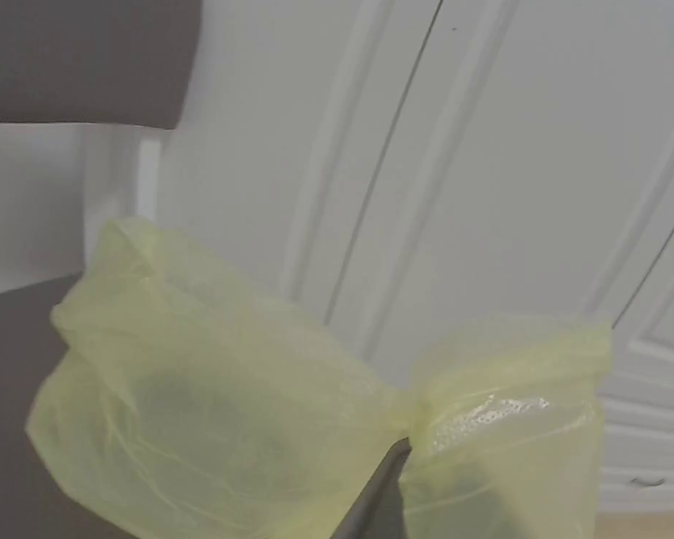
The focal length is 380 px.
From where this photo was taken, how far away is pixel 342,62? Answer in centimeters. Round it. Reply in plain English. Approximately 37 centimeters.
Which is farther out, pixel 171,2 or pixel 165,147? Reply in plain English. I'd go with pixel 165,147.
For this image, determine the depth of pixel 622,95. Answer in centimeters. Round it. Reply in plain English. Close to 31 centimeters.
